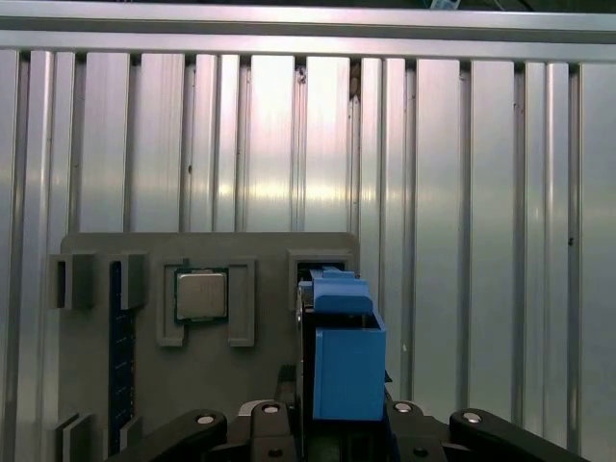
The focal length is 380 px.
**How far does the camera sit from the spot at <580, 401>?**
roughly 271 millimetres

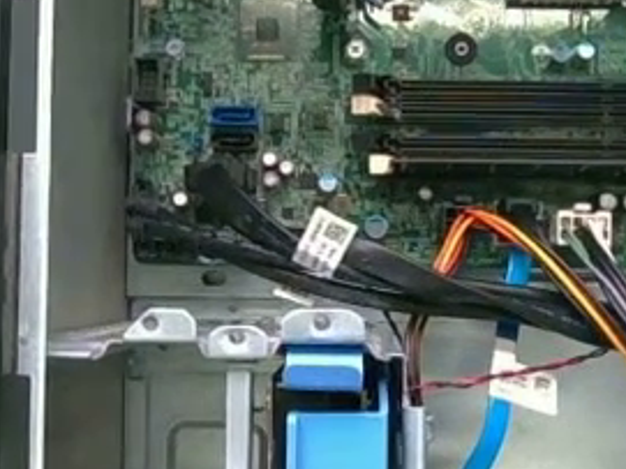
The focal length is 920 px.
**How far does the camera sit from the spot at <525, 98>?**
roughly 326 millimetres

